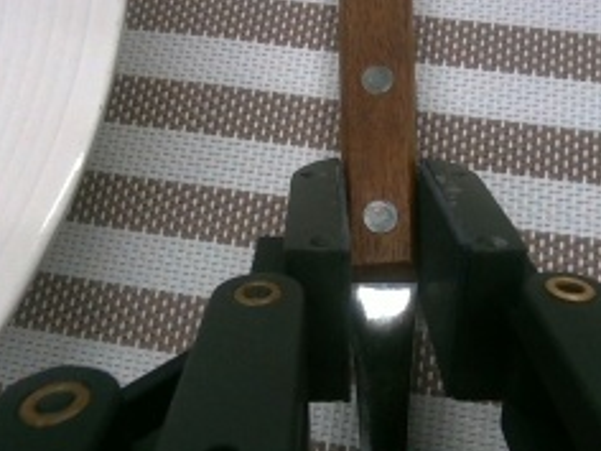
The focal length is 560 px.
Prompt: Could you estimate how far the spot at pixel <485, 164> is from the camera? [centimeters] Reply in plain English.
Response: The spot at pixel <485, 164> lies at roughly 11.1 cm from the camera.

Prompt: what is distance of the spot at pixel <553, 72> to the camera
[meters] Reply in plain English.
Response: The range from the camera to the spot at pixel <553, 72> is 0.114 m.

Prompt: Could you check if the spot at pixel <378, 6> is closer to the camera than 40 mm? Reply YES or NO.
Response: NO

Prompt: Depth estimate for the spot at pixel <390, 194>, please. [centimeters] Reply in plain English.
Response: The distance from the camera to the spot at pixel <390, 194> is 9.2 cm.

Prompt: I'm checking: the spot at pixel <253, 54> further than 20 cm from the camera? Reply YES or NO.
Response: NO

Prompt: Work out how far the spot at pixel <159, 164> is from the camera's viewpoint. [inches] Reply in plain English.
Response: The range from the camera to the spot at pixel <159, 164> is 4.7 in.

